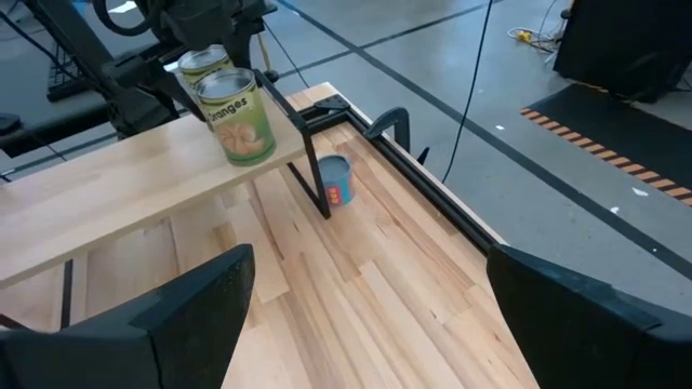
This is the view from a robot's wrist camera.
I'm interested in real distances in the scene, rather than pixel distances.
How far do you reckon point [530, 168] is from point [279, 307]?
approx. 5.6ft
How far does the camera sit from point [646, 240]?
approx. 4.7ft
please estimate depth for point [537, 15]
approx. 9.9ft
Does point [582, 259] lie farther from the camera than point [582, 49]?
no
the depth at point [530, 168]?
approx. 5.9ft
Distance of point [102, 77] from the lens?
approx. 1.7ft
Work out how far point [279, 307] is from the camera's viewpoint.
approx. 1.5ft
